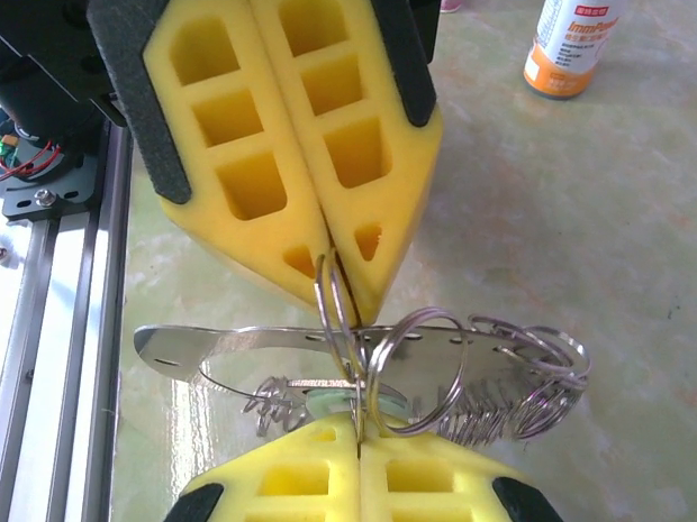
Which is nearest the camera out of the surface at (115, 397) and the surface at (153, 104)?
The surface at (153, 104), it seems.
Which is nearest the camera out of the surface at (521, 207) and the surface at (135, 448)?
The surface at (135, 448), it seems.
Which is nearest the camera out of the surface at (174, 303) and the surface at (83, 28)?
The surface at (83, 28), it seems.
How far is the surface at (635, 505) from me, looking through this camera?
About 21.0cm.
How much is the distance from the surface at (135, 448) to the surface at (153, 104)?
approx 22.6cm
